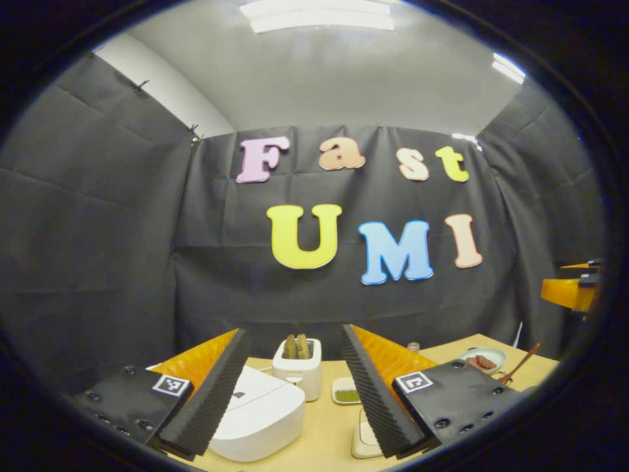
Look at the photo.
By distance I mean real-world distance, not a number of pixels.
The spot at (349,158) and the spot at (345,124) are thirty-four centimetres apart.
Between the spot at (270,170) and the spot at (280,367), the one that comes first in depth is the spot at (280,367).
Of the spot at (312,319) and the spot at (349,158), the one nearer the lens is the spot at (312,319).
